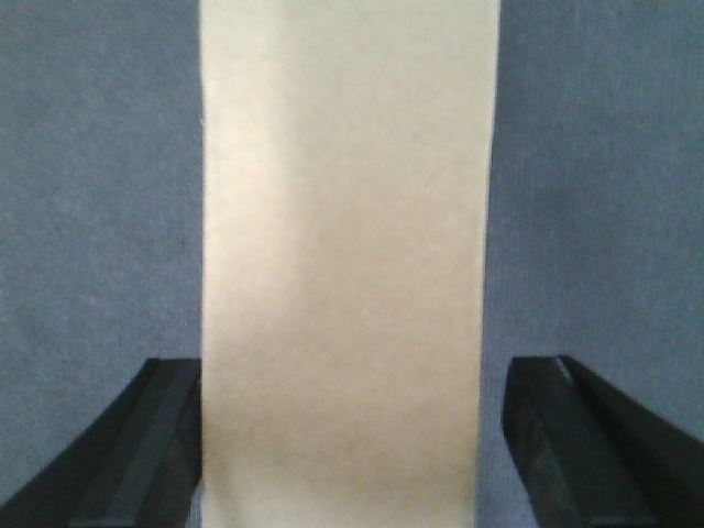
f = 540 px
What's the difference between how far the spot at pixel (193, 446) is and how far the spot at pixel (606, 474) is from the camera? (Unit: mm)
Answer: 20 millimetres.
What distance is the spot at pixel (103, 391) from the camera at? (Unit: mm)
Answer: 270 millimetres.
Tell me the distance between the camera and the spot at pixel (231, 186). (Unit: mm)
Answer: 102 millimetres.
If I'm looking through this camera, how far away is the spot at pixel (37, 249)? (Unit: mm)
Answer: 265 millimetres.
